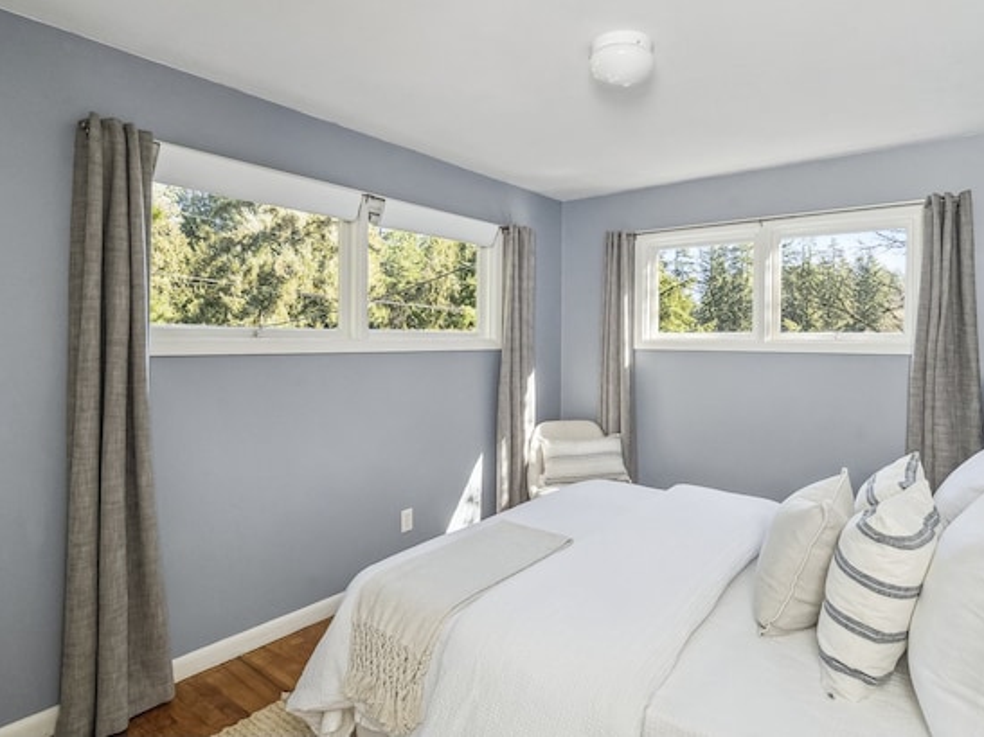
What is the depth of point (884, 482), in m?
1.702
